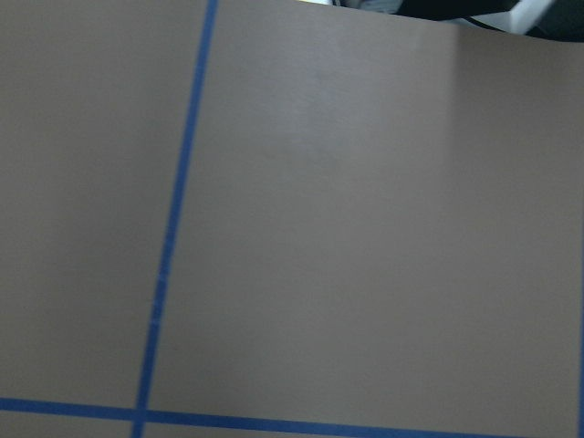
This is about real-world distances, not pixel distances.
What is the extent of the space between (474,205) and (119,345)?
0.348 meters

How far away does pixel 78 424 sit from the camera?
0.348 m

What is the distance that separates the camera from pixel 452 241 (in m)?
0.401

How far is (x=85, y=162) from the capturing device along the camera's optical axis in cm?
37.7

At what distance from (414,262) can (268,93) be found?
0.211 meters

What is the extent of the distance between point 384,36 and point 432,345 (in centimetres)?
30.2

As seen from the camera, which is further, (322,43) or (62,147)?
(322,43)

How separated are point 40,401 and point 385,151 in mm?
373

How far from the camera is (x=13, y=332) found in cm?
35.2

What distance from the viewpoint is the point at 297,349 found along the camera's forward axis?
374 mm

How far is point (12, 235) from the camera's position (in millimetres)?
363

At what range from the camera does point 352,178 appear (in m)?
0.399

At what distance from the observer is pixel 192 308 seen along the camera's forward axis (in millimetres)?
370

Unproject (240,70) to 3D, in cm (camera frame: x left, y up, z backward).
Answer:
(5.0, 14.0, -40.2)

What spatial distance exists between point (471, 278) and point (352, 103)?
0.661 ft

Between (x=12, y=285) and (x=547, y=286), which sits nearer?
(x=12, y=285)

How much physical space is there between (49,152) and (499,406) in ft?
1.534

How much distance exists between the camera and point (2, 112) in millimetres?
376

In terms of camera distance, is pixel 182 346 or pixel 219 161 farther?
pixel 219 161

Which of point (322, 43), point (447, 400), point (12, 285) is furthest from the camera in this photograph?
point (322, 43)

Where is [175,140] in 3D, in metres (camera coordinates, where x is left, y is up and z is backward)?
(0.108, 0.070, -0.388)

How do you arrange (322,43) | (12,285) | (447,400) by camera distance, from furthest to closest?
(322,43), (447,400), (12,285)

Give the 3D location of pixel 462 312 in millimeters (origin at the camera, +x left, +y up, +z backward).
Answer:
(-158, -89, -393)
